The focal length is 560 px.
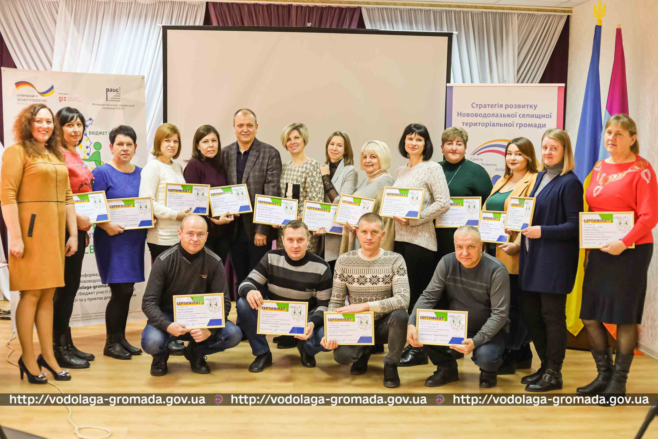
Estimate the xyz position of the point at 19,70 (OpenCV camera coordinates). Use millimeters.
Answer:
(-2475, -1187, 4469)

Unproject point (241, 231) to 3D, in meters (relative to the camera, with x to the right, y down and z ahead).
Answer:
(-0.68, 0.09, 4.30)

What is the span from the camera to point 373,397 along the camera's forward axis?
3307 millimetres

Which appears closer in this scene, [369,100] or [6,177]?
[6,177]

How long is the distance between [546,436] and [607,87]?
12.0 ft

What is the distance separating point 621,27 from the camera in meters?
4.99

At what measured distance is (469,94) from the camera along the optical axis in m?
5.20

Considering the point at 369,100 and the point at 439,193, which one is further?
the point at 369,100

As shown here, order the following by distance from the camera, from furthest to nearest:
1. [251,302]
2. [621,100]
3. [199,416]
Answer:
1. [621,100]
2. [251,302]
3. [199,416]

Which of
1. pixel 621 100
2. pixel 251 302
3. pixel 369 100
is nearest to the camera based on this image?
pixel 251 302

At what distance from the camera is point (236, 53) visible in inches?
214

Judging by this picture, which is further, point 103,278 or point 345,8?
point 345,8

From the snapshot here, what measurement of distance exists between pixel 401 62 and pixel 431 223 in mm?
2259

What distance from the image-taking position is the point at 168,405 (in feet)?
10.4

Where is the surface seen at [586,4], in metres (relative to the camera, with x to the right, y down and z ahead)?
(2.65, -2.21, 5.75)

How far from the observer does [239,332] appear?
12.1 ft

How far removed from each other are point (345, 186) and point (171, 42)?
7.97 feet

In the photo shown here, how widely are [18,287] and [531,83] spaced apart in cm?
528

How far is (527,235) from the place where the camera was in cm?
336

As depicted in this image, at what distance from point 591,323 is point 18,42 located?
591 cm

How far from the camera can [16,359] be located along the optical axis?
3938 millimetres

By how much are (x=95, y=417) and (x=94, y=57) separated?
4.13 m

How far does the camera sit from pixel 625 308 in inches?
126
